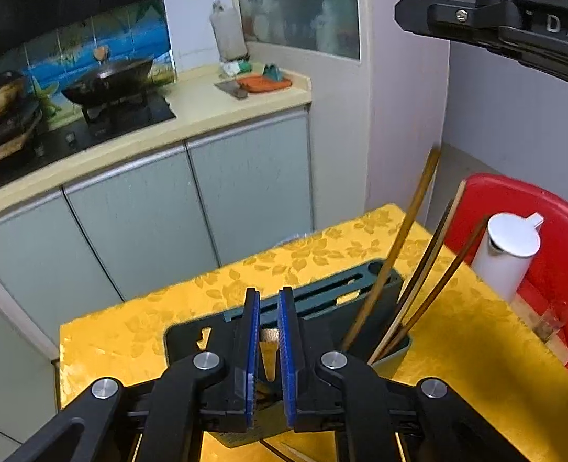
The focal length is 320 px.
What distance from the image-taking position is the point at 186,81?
116.1 centimetres

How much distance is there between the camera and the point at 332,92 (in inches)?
31.71

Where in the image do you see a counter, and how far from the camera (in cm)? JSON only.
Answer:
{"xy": [212, 108], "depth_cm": 86.7}

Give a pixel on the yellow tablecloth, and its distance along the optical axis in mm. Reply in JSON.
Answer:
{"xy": [138, 339], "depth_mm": 422}

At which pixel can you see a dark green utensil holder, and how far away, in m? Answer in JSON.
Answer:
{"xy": [317, 297], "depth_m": 0.269}

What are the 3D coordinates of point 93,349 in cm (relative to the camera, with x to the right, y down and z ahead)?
(-28.6, 18.4, 40.5)

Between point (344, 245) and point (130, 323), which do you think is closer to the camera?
point (130, 323)

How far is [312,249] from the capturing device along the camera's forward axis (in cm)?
54.5

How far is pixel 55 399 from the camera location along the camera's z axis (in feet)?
2.887

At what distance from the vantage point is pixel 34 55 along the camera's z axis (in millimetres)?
823

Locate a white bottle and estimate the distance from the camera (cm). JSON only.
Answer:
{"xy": [511, 250], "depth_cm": 52.8}

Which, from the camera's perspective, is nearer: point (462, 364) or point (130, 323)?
point (462, 364)

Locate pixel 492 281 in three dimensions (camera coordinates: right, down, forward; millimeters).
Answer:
(453, 112, 587)

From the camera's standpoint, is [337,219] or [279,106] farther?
[337,219]

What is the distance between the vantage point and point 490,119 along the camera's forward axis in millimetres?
1671

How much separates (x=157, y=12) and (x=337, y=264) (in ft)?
3.862

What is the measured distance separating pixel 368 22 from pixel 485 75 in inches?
60.51

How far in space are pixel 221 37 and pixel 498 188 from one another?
1.113m

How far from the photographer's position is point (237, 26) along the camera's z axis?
3.523ft

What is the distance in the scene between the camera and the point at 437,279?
0.469 m

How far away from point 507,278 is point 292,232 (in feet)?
2.591
